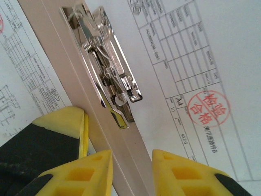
Please estimate the fingertips' distance from the metal clip at x=106, y=69. Roughly is fine.
64 millimeters.
